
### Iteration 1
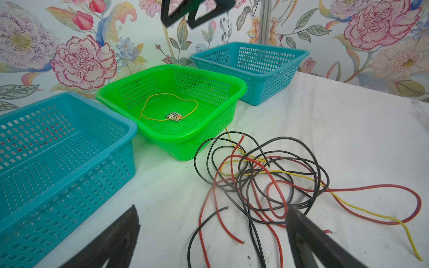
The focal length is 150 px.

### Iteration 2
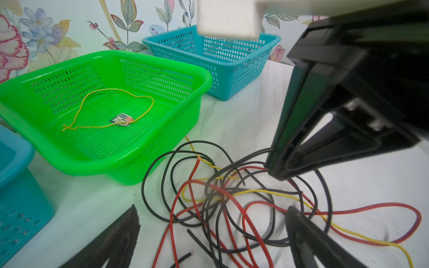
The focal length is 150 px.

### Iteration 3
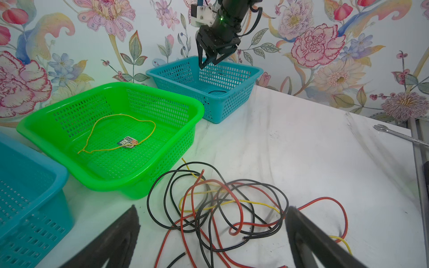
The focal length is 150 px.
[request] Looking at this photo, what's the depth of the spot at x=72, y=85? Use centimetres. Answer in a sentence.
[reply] It's roughly 42.6 cm from the lens.
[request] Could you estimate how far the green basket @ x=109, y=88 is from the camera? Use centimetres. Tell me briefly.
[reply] Estimated at 47.5 cm.
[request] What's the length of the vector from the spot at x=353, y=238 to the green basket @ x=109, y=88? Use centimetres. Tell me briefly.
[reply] ~65.9 cm
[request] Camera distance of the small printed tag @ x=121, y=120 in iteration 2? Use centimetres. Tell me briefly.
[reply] Roughly 34.2 cm from the viewpoint.
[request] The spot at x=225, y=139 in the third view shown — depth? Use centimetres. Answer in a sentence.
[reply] Its depth is about 40.9 cm.
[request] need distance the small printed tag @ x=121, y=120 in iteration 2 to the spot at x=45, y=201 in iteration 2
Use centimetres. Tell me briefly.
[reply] Somewhere around 18.5 cm.
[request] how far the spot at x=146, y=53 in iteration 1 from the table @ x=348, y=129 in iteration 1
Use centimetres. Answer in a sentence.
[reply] My estimate is 61.8 cm.
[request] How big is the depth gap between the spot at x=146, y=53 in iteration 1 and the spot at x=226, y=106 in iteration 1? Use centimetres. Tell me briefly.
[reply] 20.9 cm more distance.
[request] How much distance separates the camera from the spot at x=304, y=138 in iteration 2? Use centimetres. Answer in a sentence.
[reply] Its depth is about 9.3 cm.
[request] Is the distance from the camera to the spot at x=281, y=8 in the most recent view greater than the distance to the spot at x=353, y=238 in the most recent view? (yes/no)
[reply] yes
